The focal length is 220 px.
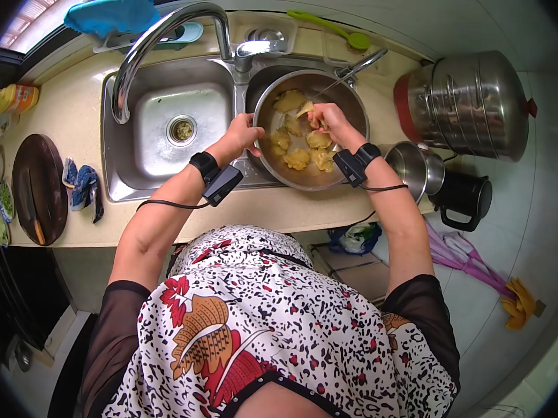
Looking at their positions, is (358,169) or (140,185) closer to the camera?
(358,169)

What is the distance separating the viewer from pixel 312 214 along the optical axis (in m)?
0.601

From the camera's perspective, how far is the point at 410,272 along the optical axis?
0.833 ft

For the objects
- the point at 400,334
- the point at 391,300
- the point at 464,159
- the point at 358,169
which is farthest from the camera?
the point at 464,159

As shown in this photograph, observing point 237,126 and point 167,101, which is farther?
point 167,101

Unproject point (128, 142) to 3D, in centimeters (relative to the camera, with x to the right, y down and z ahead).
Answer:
(-47.6, -20.8, 53.2)

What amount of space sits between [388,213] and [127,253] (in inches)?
16.87

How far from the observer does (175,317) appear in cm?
16.9

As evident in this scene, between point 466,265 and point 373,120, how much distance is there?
2.289 ft

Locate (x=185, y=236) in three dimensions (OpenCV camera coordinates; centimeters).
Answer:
(-25.2, 7.4, 53.6)

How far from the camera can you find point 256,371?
146 mm

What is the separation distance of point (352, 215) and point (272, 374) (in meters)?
0.536

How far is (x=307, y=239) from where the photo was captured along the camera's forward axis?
5.121 feet

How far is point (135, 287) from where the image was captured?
204 mm

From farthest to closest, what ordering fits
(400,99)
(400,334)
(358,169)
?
(400,99) > (358,169) > (400,334)

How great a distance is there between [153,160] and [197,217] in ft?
1.000

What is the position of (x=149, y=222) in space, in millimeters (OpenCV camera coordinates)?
(-188, 20, 271)

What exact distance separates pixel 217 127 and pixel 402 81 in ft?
2.043

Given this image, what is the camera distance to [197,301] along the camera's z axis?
194 mm

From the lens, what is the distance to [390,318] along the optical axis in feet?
0.652

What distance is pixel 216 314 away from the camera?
190mm

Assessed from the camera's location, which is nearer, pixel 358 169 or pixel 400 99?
pixel 358 169

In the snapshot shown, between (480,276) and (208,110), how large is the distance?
122.8 cm
